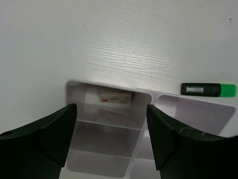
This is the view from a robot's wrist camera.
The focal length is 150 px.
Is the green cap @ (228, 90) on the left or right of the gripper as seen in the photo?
right
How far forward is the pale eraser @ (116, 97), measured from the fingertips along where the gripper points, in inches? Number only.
3.2
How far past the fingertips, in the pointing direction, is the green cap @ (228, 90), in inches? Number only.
3.9
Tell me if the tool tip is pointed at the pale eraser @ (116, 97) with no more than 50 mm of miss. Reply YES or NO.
NO
